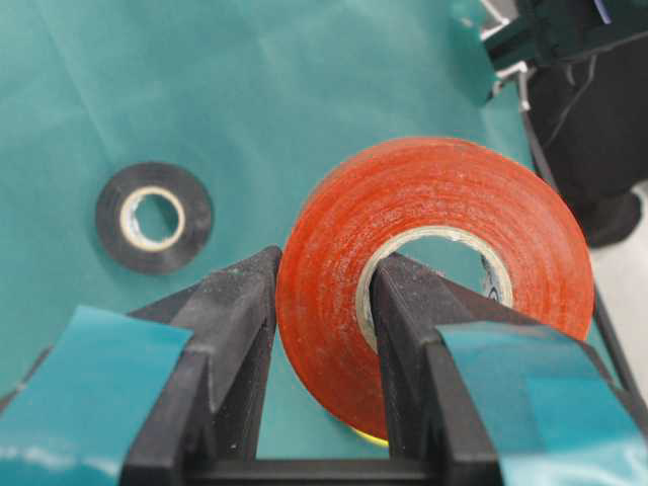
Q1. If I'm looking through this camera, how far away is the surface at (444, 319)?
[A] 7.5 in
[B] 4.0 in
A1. [B]

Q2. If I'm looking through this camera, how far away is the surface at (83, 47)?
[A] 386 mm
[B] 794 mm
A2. [A]

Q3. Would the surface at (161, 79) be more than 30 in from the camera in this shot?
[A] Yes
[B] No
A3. [B]

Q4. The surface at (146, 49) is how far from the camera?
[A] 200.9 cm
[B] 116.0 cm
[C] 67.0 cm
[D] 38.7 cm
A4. [D]

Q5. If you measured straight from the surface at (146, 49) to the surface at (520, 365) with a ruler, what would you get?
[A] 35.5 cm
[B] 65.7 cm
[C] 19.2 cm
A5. [A]

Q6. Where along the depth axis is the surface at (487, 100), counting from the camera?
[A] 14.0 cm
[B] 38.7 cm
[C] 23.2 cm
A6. [B]

